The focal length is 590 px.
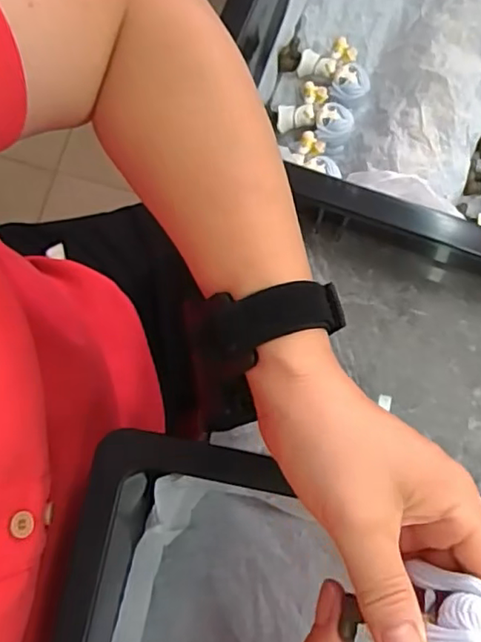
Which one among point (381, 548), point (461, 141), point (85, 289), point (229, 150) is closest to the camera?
point (381, 548)

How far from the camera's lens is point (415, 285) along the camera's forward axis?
1.265 ft

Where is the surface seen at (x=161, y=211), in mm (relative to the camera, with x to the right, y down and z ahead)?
(-37, -53, 286)

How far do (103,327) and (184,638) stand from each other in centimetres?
21.8

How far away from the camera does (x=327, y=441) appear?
22.1cm

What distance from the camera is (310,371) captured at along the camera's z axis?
23.2 cm

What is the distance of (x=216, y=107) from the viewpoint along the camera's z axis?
25.8 centimetres

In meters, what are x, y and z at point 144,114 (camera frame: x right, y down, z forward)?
(-0.042, -0.091, 0.260)

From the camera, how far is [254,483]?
293 mm

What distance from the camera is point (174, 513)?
35.9cm

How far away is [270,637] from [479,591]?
177mm

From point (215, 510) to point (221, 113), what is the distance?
0.24m

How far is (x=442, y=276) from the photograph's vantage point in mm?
383

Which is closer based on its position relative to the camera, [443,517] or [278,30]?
[443,517]

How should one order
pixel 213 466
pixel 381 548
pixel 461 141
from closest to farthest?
1. pixel 381 548
2. pixel 213 466
3. pixel 461 141

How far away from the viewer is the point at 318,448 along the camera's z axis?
0.724 ft

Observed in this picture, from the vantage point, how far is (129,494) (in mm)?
350

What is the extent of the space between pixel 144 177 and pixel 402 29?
0.756ft

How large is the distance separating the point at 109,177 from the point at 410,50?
3.203ft

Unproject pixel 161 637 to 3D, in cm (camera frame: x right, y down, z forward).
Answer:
(-4.5, 18.5, 36.4)

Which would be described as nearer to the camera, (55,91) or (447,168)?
(55,91)

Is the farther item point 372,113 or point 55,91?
point 372,113

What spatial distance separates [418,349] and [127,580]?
22.1 cm
